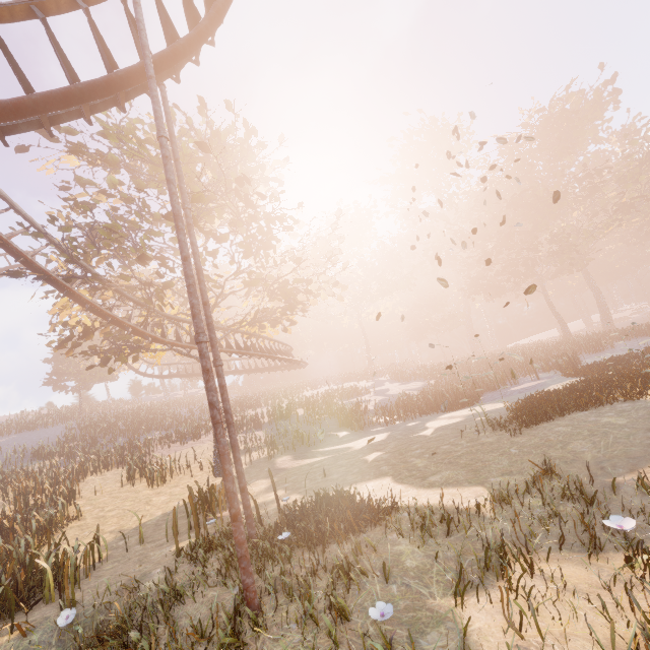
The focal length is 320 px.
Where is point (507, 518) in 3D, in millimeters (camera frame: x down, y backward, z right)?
(3188, -5355, 3004)

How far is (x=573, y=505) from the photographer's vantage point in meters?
4.90

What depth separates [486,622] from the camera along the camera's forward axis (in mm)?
3385

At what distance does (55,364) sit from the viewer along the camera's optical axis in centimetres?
4791

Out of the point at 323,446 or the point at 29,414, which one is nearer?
the point at 323,446

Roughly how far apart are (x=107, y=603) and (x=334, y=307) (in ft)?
151

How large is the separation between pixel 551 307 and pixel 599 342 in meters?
12.0

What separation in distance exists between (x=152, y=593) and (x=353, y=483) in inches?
207

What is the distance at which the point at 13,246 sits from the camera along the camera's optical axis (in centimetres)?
1177

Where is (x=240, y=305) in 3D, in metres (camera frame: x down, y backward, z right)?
(-4.74, -77.75, -20.29)

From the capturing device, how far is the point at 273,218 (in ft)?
46.5

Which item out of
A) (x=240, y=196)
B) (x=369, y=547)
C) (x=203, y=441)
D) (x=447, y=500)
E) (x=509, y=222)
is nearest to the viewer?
(x=369, y=547)

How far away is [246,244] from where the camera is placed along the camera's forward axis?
15.2 m

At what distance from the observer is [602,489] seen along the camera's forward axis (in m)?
5.69

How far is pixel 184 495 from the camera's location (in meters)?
14.2

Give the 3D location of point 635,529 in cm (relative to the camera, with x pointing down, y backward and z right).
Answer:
(284, -450, 430)

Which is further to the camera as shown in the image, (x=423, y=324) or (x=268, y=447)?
(x=423, y=324)

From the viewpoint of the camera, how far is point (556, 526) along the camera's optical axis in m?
4.70

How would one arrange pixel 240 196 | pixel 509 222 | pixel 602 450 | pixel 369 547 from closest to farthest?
pixel 369 547 → pixel 602 450 → pixel 240 196 → pixel 509 222

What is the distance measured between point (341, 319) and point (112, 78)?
51.9 metres

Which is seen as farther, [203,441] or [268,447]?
[203,441]

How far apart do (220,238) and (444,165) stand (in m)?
49.9

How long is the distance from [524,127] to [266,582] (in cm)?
5970
